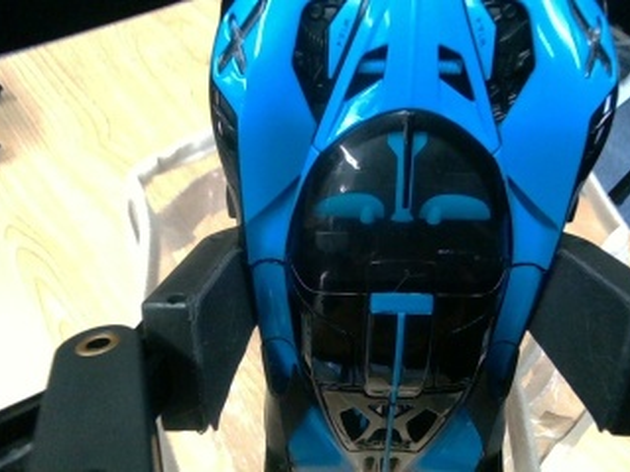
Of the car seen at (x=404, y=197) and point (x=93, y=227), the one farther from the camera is point (x=93, y=227).
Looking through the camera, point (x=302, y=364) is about 3.5 in away.
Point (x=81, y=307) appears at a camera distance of 14.3 in.
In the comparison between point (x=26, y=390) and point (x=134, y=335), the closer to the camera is point (x=134, y=335).
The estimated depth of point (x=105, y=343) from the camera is 2.7 in.
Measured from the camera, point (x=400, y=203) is 2.9 in away.
